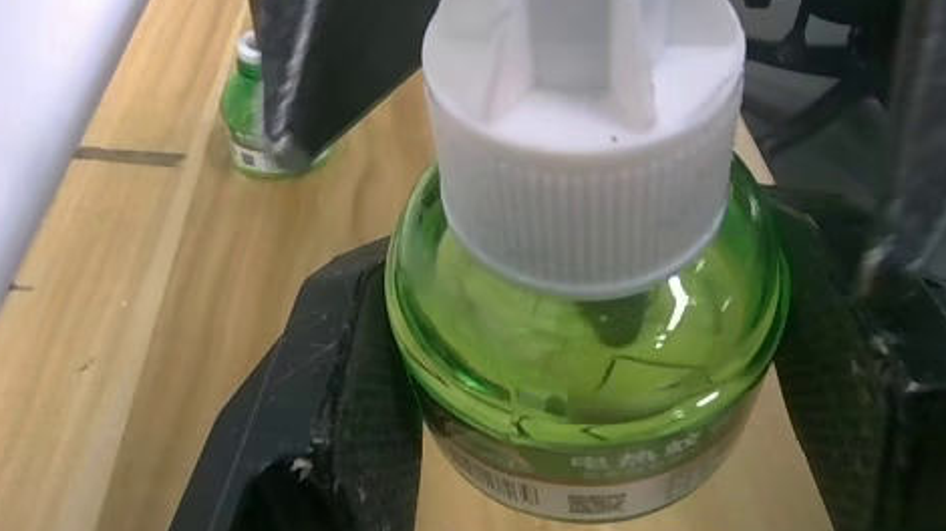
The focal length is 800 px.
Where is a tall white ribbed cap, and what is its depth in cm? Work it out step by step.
Position in the image: (584, 37)
Endpoints: (439, 8), (729, 8)
Size in pixels = 729 - 439 = 290 px
True size: about 2.3 cm
Depth = focal length * true size / size in pixels = 800 * 2.3 / 290 = 6.3 cm
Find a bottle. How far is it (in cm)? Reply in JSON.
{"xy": [588, 270], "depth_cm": 6.5}
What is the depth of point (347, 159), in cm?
35.6
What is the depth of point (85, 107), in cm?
38.6
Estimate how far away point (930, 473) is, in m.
0.066
